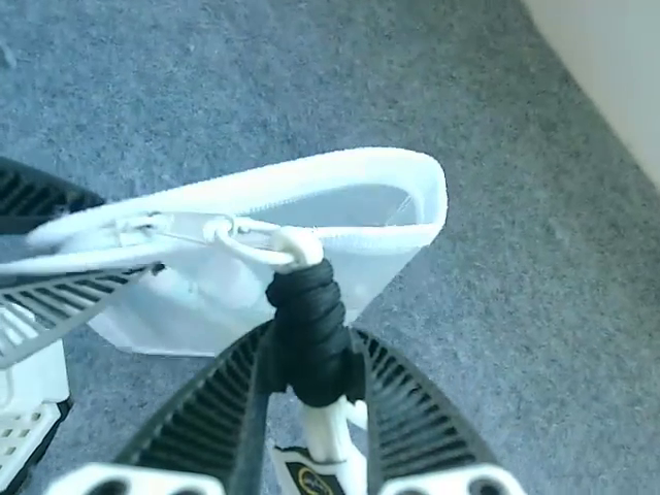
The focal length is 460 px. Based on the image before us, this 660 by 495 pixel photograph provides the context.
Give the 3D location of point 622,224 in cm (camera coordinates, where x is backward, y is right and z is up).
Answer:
(-42.6, 25.5, 2.2)

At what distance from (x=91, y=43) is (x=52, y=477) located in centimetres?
30.2

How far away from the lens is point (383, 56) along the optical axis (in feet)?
1.39

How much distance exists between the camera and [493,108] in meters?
0.43

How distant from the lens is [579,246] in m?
0.41

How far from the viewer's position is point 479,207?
395 millimetres

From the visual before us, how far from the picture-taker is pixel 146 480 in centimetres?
7.1

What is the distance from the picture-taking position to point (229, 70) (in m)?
0.38

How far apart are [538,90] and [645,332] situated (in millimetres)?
241

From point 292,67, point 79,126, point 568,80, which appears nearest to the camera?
point 79,126

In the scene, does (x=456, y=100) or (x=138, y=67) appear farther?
(x=456, y=100)

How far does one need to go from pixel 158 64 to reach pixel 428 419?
360mm

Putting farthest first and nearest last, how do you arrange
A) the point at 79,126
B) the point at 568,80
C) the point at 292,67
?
1. the point at 568,80
2. the point at 292,67
3. the point at 79,126

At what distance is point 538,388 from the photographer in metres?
0.36

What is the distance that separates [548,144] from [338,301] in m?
0.39

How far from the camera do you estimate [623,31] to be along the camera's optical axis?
405 millimetres

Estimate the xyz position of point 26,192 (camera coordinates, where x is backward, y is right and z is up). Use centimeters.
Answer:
(-15.1, -10.2, 1.8)

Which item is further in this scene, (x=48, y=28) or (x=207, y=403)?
(x=48, y=28)

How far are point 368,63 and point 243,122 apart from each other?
131 millimetres

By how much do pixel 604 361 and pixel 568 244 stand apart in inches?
3.93

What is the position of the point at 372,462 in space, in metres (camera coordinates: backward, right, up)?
(-0.081, 0.005, -0.037)

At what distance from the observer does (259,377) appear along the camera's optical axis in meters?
0.11

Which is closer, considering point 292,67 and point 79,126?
point 79,126
